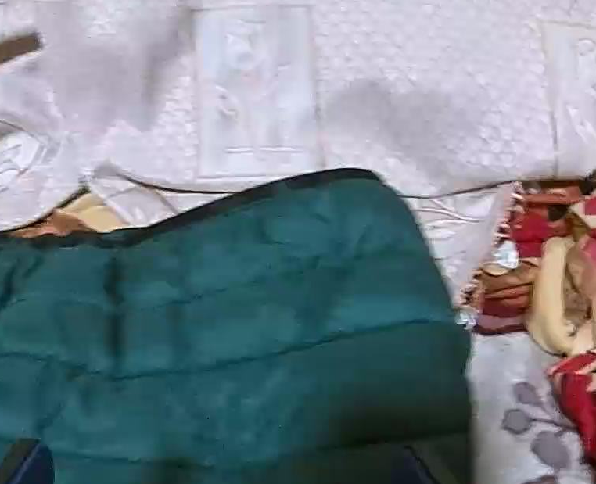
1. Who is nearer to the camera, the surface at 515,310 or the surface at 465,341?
The surface at 465,341.
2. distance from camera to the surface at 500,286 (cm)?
36.3 cm.
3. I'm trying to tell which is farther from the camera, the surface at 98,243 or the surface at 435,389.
The surface at 98,243.
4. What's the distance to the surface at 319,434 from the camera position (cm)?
16.5 cm.
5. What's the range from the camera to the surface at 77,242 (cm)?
27.2 cm.
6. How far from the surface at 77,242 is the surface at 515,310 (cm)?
33.0 cm.
